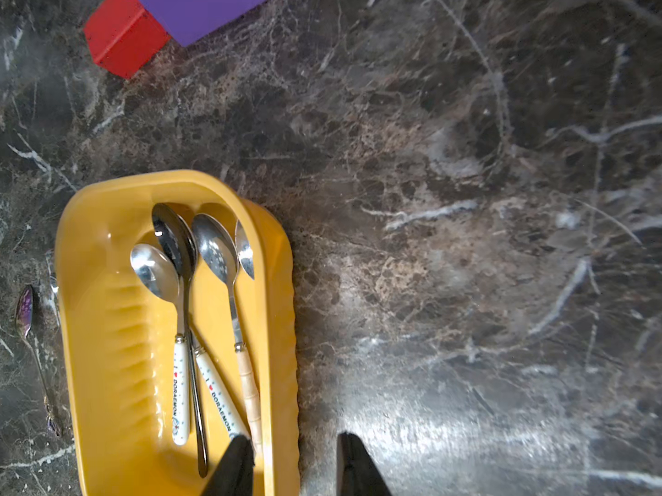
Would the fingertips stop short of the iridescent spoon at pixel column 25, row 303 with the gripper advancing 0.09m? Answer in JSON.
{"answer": true}
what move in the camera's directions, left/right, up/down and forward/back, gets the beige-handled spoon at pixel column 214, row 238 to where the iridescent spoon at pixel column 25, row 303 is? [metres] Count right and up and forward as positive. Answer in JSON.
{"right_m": -0.240, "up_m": -0.054, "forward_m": 0.129}
